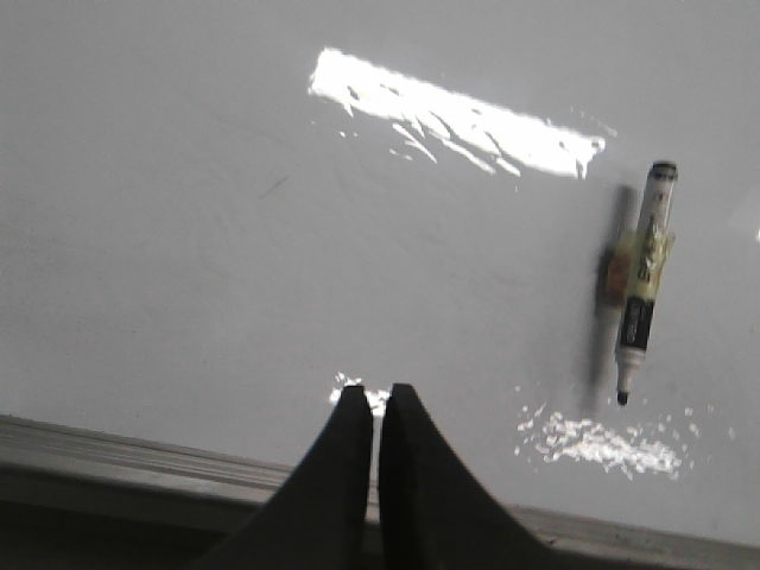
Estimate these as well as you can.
Tell me the along-axis distance from the gripper's tips to the marker at pixel (653, 238). In inches, please. No need to be exact. Return JSON.

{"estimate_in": 7}

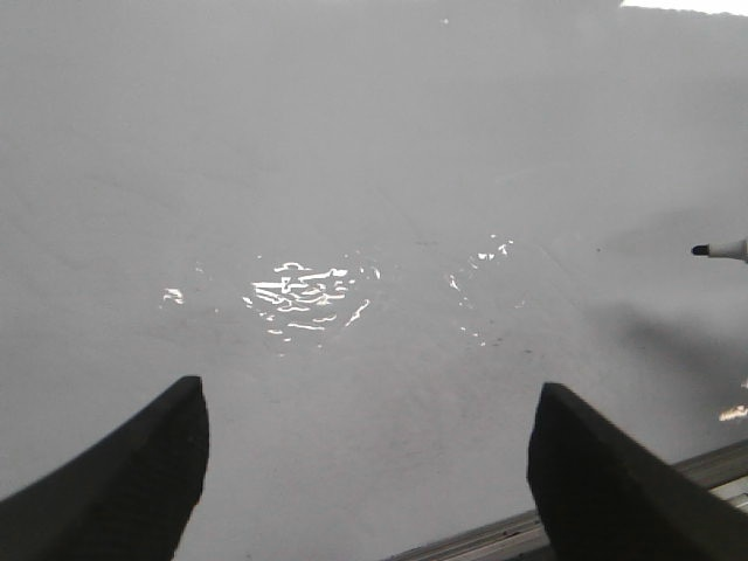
Tell me the along-axis distance from the gripper's tips to the marker at pixel (718, 250). In inches, please. No need to be exact. Return JSON.

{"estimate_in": 6}

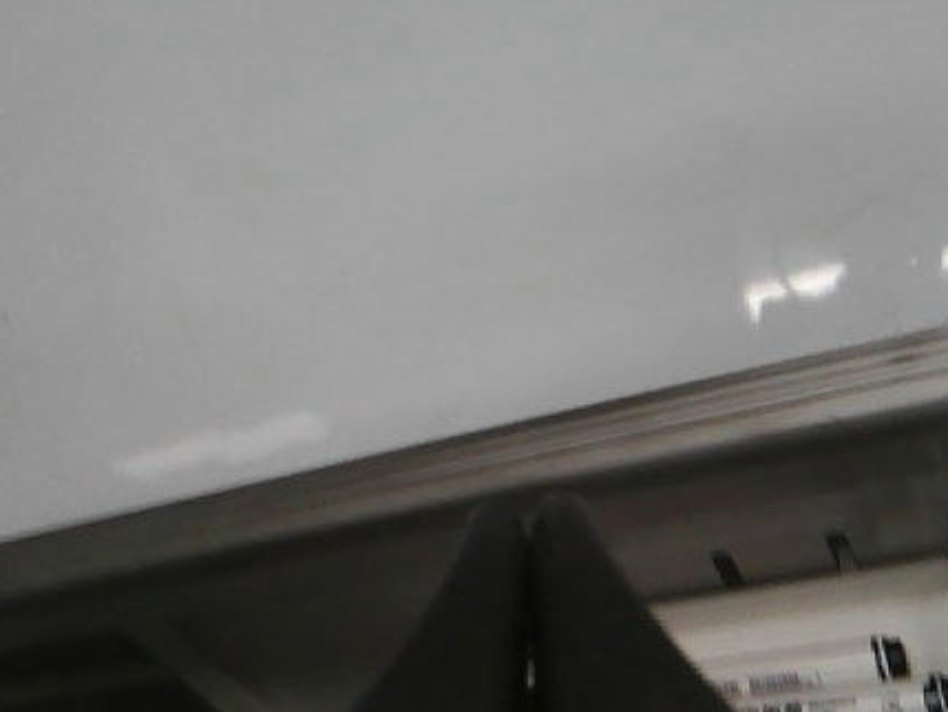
Tell me the along-axis distance from the gripper's tips to the marker at pixel (902, 704). In inches, please. No need to be exact. Return JSON.

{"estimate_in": 7}

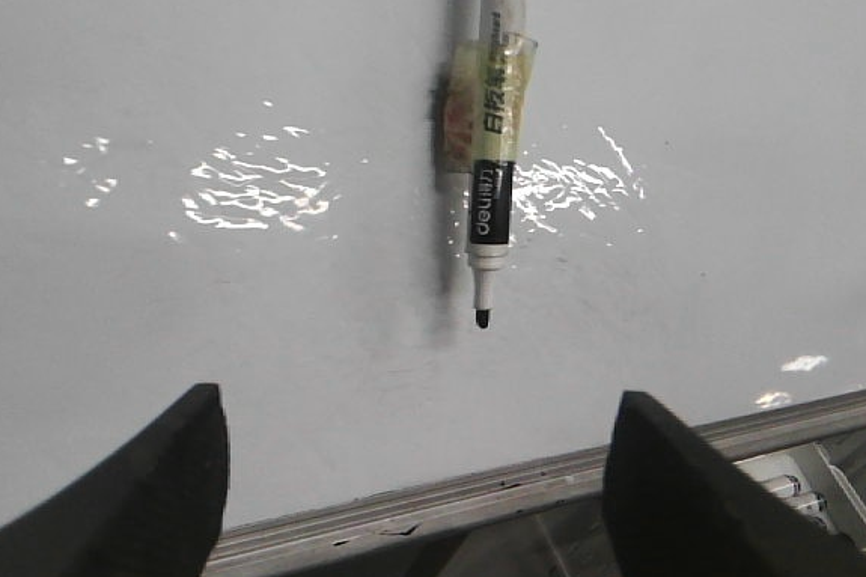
Tell me the along-axis distance from the gripper's tips to the marker at pixel (505, 47). In inches, please. No need to be exact. Return JSON.

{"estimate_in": 5}

